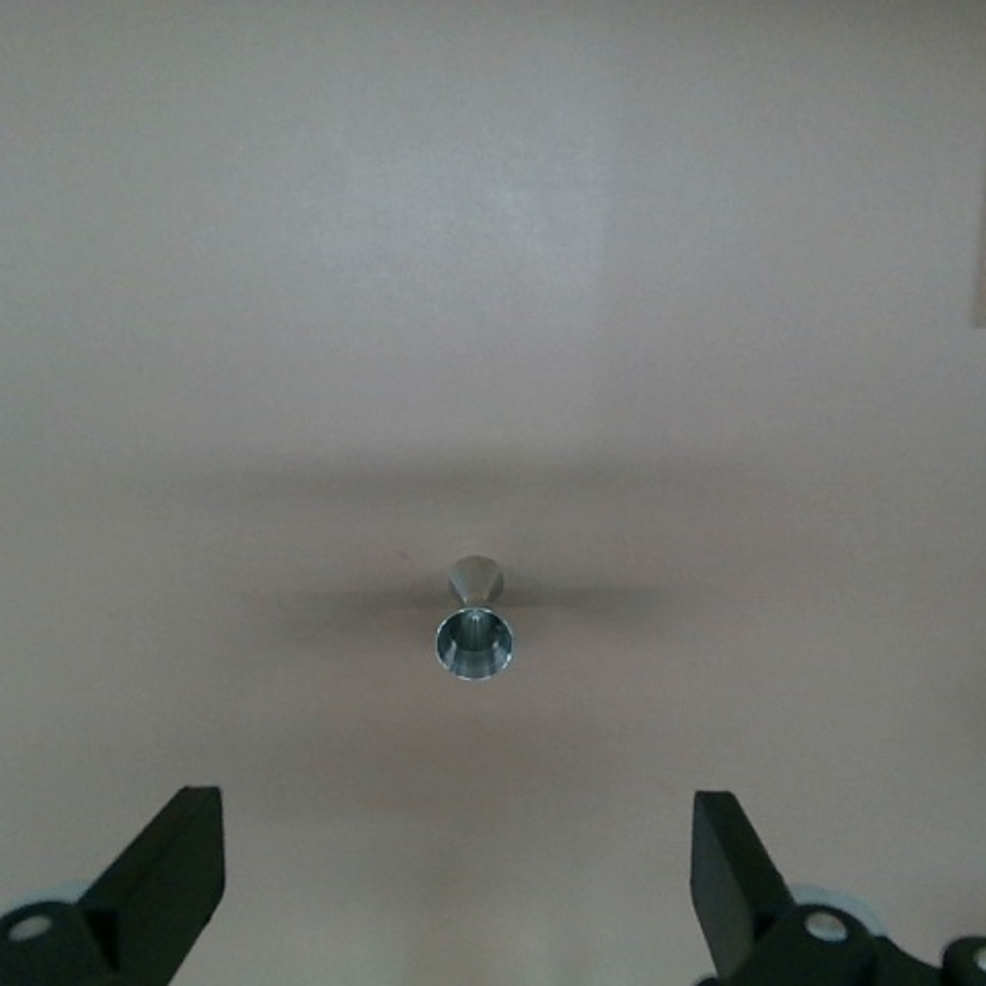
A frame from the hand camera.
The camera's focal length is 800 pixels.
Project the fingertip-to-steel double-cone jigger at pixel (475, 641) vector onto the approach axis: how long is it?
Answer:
To be level with the steel double-cone jigger at pixel (475, 641), the gripper must still advance 327 mm.
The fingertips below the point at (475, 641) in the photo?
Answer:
Yes.
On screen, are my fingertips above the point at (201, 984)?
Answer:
Yes.
